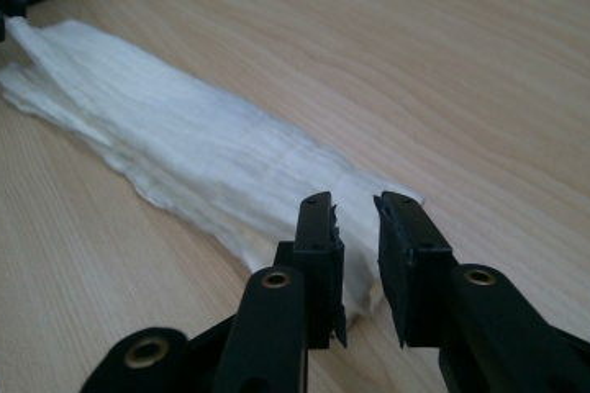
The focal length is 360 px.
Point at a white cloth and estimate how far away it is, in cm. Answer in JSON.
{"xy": [217, 161], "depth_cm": 18.0}
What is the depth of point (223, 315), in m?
0.151
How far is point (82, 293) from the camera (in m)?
0.162
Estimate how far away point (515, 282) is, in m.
0.150
